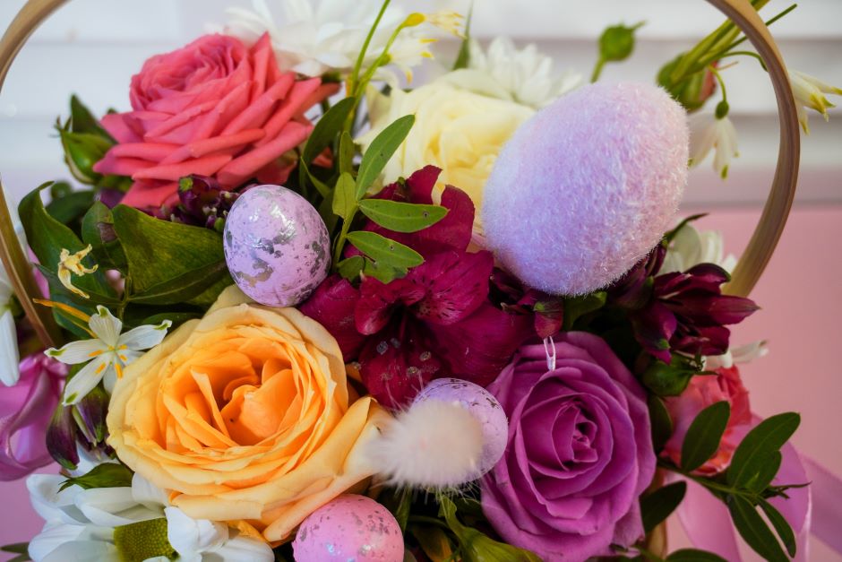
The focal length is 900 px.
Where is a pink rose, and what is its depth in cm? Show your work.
Position in the image: (209, 119)
Opposite edges: (94, 166), (334, 85)
Size in pixels = sqrt((334 - 94)^2 + (166 - 85)^2) = 253 px
Actual size ≈ 8.2 cm
Depth = focal length * actual size / size in pixels = 900 * 8.2 / 253 = 29.2 cm
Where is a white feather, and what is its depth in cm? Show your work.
Position in the image: (430, 446)
Opposite edges: (370, 457), (482, 437)
Size in pixels = sqrt((482 - 370)^2 + (457 - 437)^2) = 114 px
Actual size ≈ 2.7 cm
Depth = focal length * actual size / size in pixels = 900 * 2.7 / 114 = 21.3 cm
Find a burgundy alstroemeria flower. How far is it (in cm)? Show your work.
Position in the image: (423, 307)
Opposite edges: (383, 404), (466, 194)
Size in pixels = sqrt((466 - 383)^2 + (404 - 194)^2) = 226 px
Actual size ≈ 6.1 cm
Depth = focal length * actual size / size in pixels = 900 * 6.1 / 226 = 24.3 cm
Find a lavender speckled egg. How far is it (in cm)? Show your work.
Position in the image: (276, 246)
Opposite edges: (257, 185), (295, 305)
Size in pixels = sqrt((295 - 257)^2 + (305 - 185)^2) = 126 px
Actual size ≈ 3.2 cm
Depth = focal length * actual size / size in pixels = 900 * 3.2 / 126 = 22.9 cm
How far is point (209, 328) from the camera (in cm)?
24.7
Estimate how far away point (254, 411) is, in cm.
24.4
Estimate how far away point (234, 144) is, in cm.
28.7
